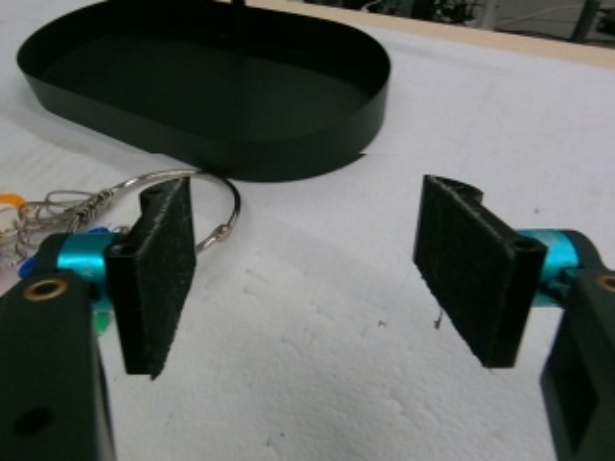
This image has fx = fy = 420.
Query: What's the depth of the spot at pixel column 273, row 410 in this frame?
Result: 6.1 in
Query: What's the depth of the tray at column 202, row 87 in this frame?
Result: 12.2 in
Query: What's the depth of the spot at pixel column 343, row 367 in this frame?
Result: 6.5 in
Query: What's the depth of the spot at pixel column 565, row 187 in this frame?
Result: 9.0 in
